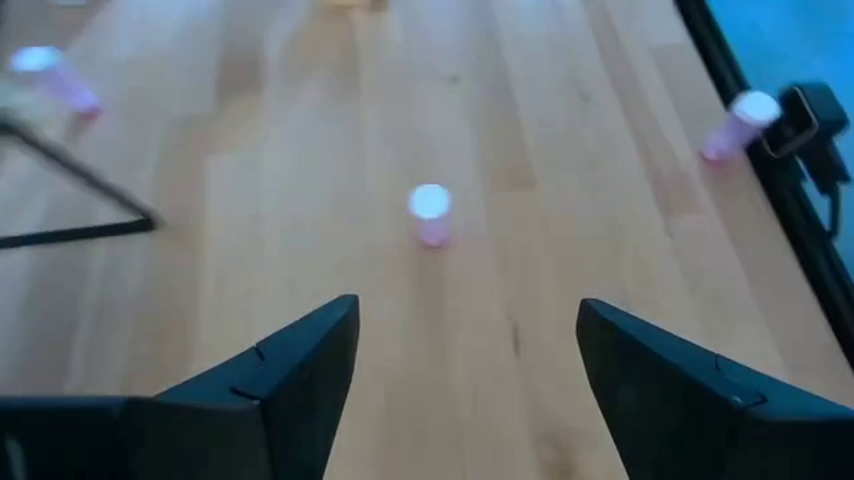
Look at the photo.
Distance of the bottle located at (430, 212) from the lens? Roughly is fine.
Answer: 29 cm.
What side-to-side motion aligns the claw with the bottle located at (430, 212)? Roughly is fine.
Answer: Left by 1 cm.
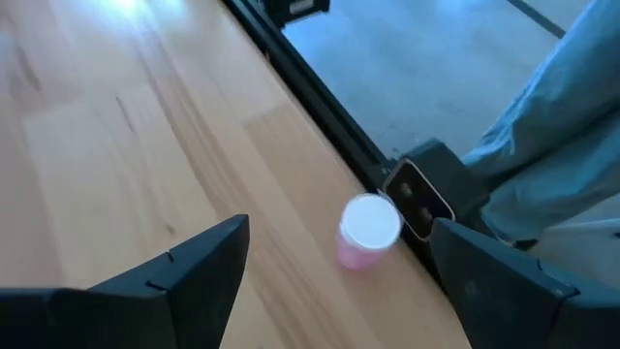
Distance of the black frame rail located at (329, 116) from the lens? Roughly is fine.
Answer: 25 cm.
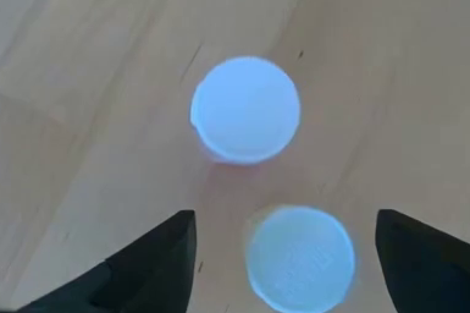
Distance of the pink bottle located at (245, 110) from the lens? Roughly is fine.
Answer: 9 cm.
